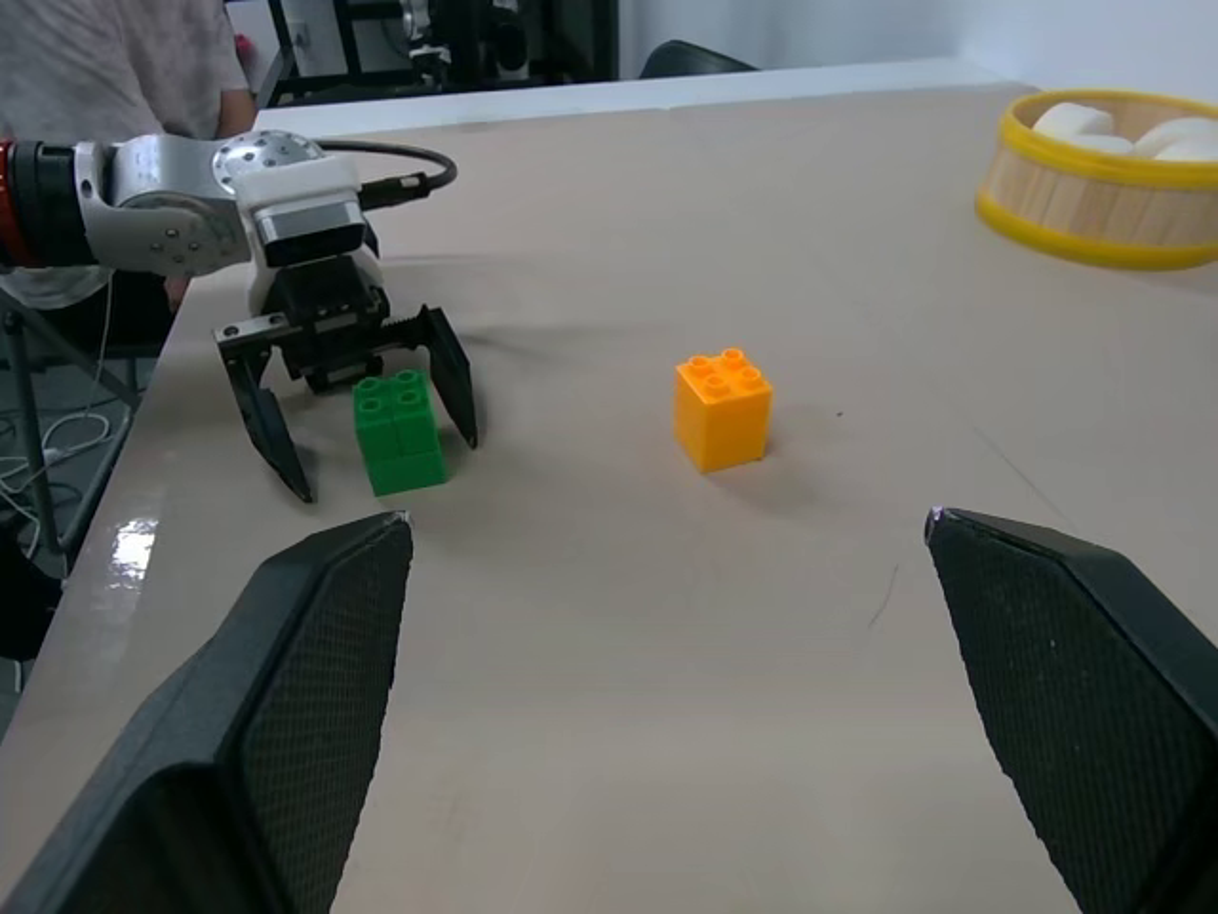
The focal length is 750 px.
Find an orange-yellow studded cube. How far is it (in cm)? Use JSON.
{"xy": [726, 404], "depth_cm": 30.9}
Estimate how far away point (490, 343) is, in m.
0.406
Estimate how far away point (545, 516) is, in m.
0.306
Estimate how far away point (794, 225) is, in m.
0.536
